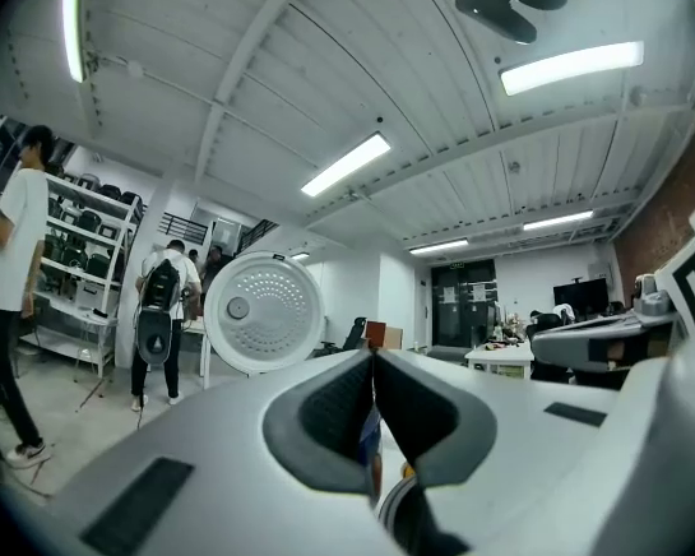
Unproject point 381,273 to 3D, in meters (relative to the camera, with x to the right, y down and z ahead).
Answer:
(0.677, -0.083, 3.740)

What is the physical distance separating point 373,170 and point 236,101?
173.9 cm

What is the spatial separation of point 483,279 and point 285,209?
4.998m

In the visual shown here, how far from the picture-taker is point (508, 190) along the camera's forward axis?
2.066 meters

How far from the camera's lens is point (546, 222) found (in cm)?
205.7

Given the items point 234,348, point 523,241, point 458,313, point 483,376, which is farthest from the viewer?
point 458,313

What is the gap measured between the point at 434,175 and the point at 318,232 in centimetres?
250.2

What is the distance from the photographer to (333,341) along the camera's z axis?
4.135m

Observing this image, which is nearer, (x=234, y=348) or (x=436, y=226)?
(x=234, y=348)

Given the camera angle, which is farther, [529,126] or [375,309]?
[375,309]

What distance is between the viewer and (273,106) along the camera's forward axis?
140.9cm

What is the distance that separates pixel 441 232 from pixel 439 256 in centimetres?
114.9

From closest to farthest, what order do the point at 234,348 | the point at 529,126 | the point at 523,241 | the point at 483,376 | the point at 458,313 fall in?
the point at 483,376
the point at 234,348
the point at 529,126
the point at 523,241
the point at 458,313

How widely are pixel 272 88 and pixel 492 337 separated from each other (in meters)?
3.758

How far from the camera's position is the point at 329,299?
4510 millimetres

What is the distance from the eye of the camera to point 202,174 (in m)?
2.218

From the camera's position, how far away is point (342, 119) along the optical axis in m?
1.524

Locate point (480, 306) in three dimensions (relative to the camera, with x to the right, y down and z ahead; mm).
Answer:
(3384, 819, 4283)

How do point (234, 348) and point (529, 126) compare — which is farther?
point (529, 126)

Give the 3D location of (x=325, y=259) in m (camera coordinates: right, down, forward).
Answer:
(-0.557, -0.467, 4.888)

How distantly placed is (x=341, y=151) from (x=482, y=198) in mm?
2226

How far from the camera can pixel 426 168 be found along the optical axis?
6.033 ft

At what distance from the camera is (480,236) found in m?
3.672
